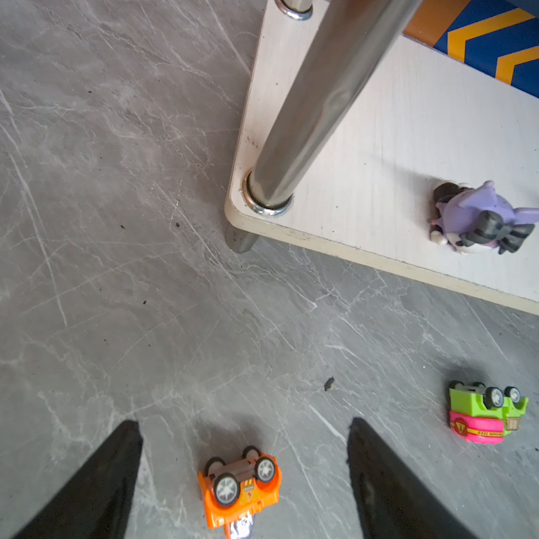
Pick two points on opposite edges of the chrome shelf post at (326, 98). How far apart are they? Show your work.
Actual size ≈ 2.2 cm
Endpoints: (295, 78), (347, 112)
Size in pixels = sqrt((347 - 295)^2 + (112 - 78)^2) = 62 px
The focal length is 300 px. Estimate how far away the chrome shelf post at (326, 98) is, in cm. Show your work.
Distance = focal length * actual size / size in pixels = 300 * 2.2 / 62 = 10.6 cm
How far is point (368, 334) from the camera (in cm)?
23.5
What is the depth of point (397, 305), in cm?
25.1
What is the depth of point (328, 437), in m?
0.20
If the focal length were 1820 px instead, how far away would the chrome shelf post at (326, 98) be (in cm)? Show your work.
Distance = focal length * actual size / size in pixels = 1820 * 2.2 / 62 = 64.6 cm
